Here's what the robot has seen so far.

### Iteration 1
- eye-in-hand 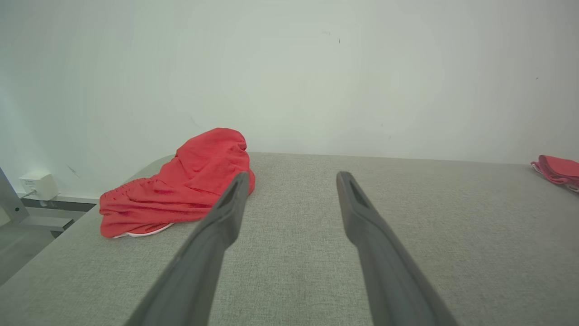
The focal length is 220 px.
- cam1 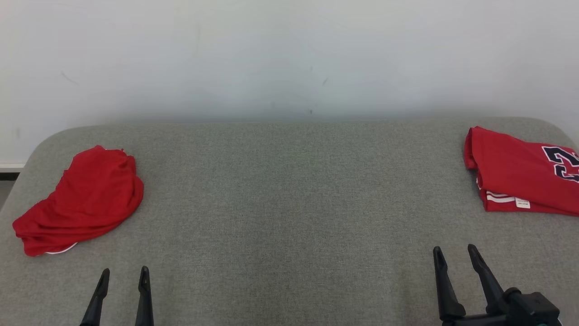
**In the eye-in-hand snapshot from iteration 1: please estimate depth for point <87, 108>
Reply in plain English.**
Seen from the camera, point <87, 108> lies at a depth of 632 millimeters.

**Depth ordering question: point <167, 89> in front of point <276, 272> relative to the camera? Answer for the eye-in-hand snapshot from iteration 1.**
no


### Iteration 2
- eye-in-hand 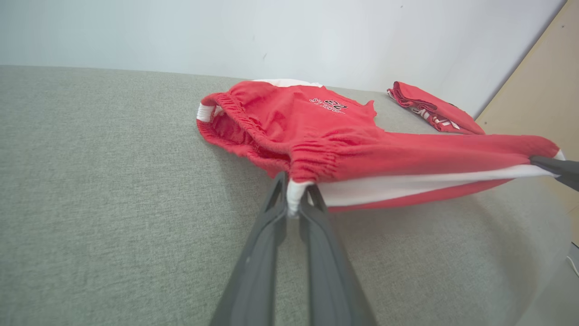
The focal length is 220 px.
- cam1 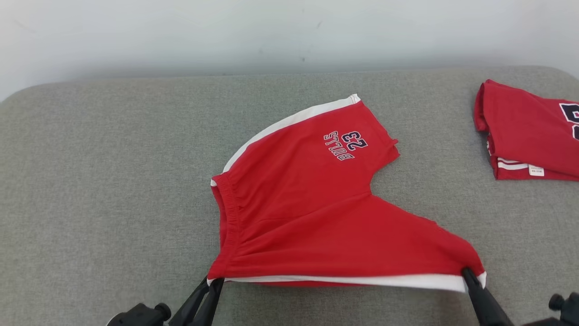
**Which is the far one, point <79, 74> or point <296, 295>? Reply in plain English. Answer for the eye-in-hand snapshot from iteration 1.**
Between point <296, 295> and point <79, 74>, the one that lies farther from the camera is point <79, 74>.

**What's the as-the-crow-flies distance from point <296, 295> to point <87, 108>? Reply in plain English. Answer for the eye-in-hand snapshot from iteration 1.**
Measured in 3D, the distance from point <296, 295> to point <87, 108> is 811 millimeters.

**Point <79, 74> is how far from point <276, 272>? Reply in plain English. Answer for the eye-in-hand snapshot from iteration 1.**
distance from point <276, 272> to point <79, 74> is roughly 794 millimeters

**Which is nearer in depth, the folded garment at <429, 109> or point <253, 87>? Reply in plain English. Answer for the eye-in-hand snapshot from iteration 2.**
Between the folded garment at <429, 109> and point <253, 87>, the one more in the foreground is point <253, 87>.

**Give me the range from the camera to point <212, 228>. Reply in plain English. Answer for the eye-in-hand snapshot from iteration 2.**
Point <212, 228> has a depth from the camera of 162 millimeters.

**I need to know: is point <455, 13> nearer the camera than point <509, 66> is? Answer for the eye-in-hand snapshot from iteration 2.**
yes

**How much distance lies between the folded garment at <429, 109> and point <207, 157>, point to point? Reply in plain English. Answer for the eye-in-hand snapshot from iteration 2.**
The 3D distance between the folded garment at <429, 109> and point <207, 157> comes to 444 millimeters.

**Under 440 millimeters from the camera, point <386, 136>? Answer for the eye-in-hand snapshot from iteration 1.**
no

